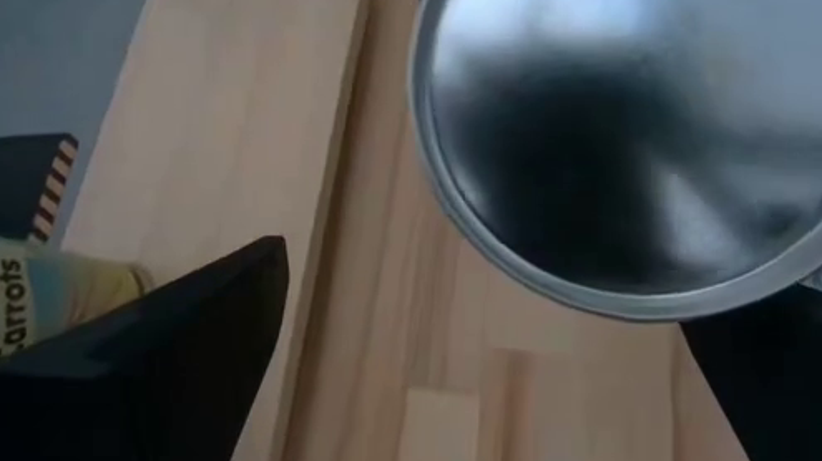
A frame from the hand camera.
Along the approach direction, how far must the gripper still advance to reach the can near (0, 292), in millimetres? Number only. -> 108
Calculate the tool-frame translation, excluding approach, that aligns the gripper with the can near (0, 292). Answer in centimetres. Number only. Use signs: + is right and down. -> -20.7, 7.4
